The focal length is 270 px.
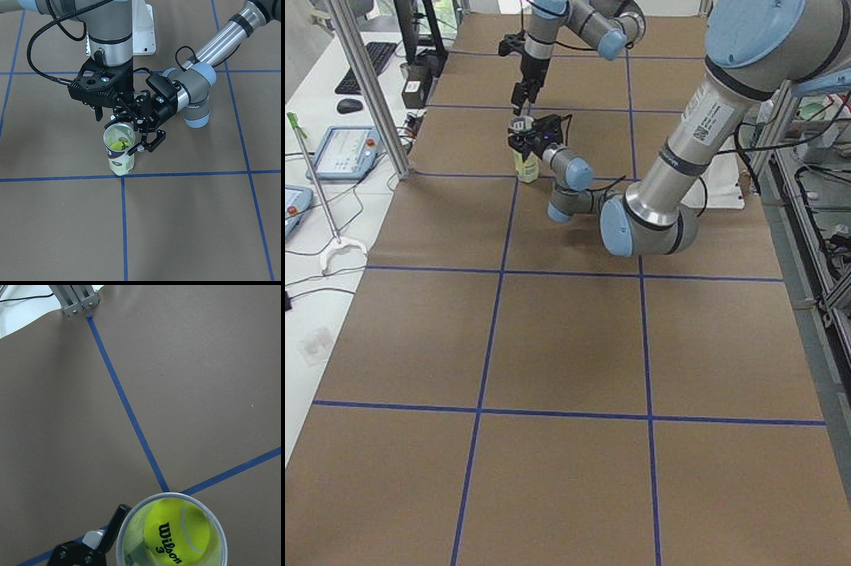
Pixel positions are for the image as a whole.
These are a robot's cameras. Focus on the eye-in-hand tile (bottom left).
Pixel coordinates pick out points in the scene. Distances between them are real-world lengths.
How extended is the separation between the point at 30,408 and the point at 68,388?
0.076 m

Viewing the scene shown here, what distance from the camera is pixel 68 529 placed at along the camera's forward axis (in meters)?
0.412

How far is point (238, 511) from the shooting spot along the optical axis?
14.73 inches

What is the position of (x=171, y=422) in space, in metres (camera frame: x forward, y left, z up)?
(0.423, -0.049, 0.004)

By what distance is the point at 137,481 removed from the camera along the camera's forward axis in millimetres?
410

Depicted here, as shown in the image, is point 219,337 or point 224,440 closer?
point 224,440

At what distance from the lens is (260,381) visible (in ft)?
1.352

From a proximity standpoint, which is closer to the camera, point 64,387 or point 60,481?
point 60,481

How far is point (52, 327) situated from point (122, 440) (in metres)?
0.259

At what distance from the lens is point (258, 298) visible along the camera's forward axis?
44.6 centimetres

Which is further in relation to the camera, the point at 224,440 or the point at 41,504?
the point at 41,504

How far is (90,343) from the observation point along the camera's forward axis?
485 millimetres

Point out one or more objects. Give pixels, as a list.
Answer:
- yellow tennis ball [177,533]
- holder [213,515]

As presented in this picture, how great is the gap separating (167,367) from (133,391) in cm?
6.9

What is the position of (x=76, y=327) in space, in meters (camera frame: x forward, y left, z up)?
(0.499, 0.119, 0.180)

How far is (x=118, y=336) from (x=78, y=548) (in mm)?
363

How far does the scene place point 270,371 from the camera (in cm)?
41.3

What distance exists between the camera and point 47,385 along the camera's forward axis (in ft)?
1.576
